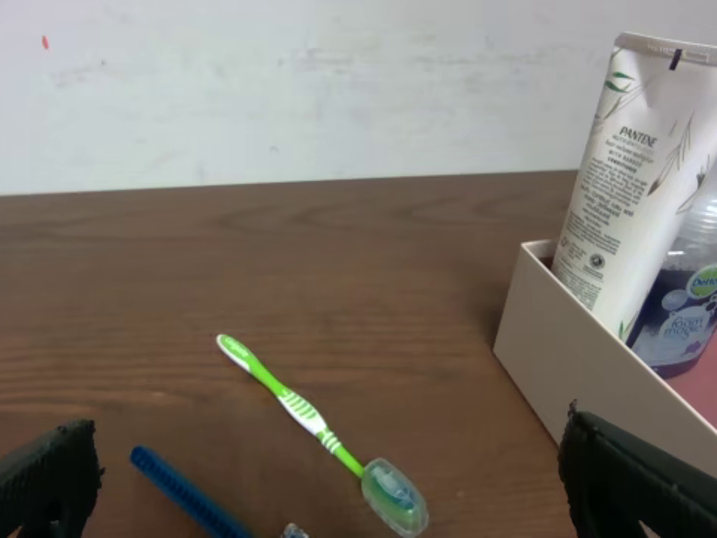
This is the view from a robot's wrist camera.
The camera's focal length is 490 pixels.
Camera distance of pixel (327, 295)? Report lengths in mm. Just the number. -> 410
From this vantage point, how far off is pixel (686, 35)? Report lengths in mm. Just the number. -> 600
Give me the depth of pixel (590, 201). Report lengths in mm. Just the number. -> 260
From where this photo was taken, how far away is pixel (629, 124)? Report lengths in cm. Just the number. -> 24.0
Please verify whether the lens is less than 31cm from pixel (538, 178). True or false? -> false
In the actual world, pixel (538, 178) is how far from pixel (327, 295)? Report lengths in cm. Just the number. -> 37.7
